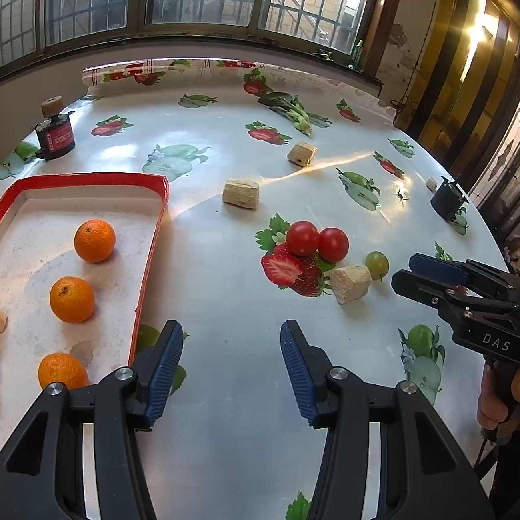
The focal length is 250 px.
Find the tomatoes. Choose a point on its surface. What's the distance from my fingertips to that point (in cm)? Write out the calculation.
Where the fingertips would meet: at (230, 326), depth ≈ 13.1 cm
Tomatoes: at (333, 245), depth ≈ 21.1 cm
Ahead = object depth − fingertip depth = 21.1 − 13.1 = 8.0 cm
Right of the fingertips ≈ 9.4 cm
Down from the fingertips ≈ -5.0 cm
Distance = √(ahead² + right² + down²) = √(8.0² + 9.4² + (-5.0)²) = 13.3 cm
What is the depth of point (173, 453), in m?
0.121
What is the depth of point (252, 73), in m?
0.478
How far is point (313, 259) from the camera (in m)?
0.227
